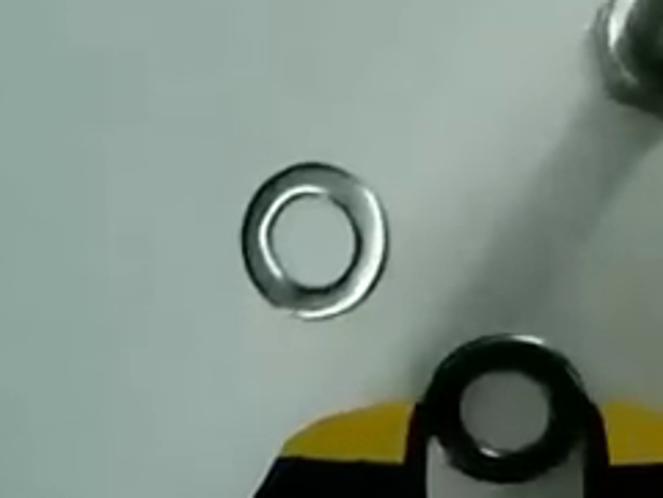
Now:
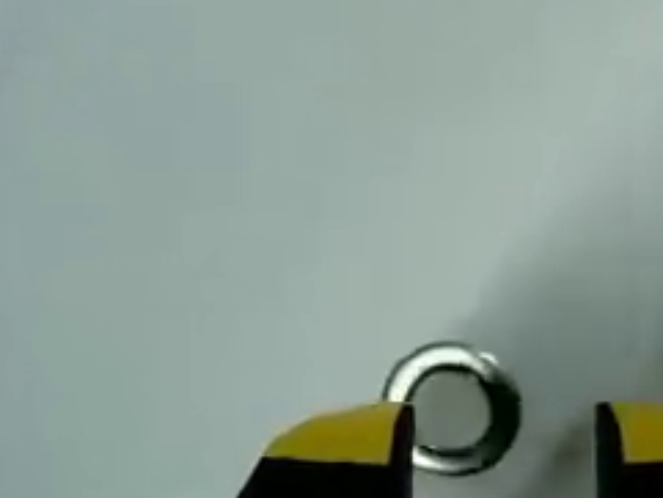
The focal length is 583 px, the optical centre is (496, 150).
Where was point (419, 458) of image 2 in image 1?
[282, 296]
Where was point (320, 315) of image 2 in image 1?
[186, 143]
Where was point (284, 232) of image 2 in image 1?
[157, 61]
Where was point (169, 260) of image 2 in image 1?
[51, 106]
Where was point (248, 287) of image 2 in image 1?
[121, 122]
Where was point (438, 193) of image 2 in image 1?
[308, 7]
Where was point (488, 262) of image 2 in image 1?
[356, 74]
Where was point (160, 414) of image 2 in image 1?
[39, 271]
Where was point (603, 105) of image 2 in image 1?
out of view
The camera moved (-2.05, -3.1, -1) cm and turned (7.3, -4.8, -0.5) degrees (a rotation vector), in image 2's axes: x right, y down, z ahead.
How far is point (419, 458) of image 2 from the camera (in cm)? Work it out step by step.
Match in image 1: (282, 296)
Lens distortion: too large to triangulate
Depth by eye ≈ 14.0 cm
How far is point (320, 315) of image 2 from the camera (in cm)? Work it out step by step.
Match in image 1: (186, 143)
Lens distortion: too large to triangulate
Depth by eye ≈ 15.4 cm
